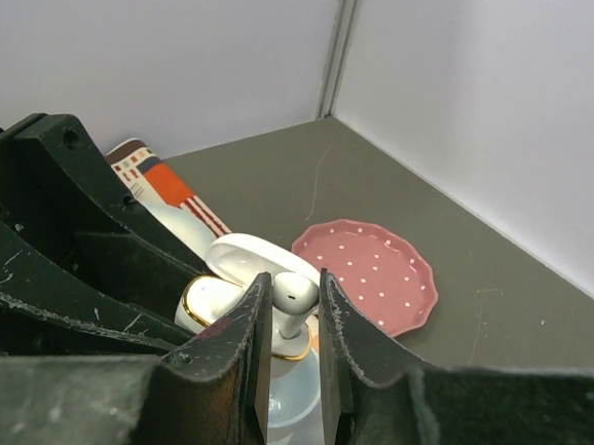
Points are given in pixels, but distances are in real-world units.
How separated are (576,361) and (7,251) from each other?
599mm

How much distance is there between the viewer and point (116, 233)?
6.38 inches

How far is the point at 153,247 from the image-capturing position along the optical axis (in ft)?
0.538

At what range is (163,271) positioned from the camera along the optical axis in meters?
0.168

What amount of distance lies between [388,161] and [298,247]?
1.115ft

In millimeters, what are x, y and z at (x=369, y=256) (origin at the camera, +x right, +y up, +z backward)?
(101, -47, -560)

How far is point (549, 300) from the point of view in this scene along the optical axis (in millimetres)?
566

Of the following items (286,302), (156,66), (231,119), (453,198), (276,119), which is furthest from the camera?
(276,119)

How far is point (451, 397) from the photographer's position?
33 millimetres

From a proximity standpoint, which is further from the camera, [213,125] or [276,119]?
[276,119]

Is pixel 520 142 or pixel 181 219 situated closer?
pixel 181 219

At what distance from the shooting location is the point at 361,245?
0.575 metres

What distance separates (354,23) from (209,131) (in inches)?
14.15

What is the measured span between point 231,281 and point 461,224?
0.592 m

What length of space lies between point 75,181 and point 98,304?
47 mm

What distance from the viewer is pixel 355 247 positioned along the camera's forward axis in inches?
22.43

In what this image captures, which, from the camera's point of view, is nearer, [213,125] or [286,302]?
[286,302]

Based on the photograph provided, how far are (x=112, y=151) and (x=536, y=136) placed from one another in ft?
2.187

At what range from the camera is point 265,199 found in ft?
2.078

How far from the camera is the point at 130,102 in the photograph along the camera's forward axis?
63.3cm

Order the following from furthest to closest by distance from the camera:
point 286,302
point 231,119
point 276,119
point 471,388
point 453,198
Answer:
point 276,119
point 231,119
point 453,198
point 286,302
point 471,388

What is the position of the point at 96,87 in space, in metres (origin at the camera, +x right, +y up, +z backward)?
(-0.291, 0.195, -0.589)

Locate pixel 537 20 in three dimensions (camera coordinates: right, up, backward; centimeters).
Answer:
(34.2, 28.7, -55.9)
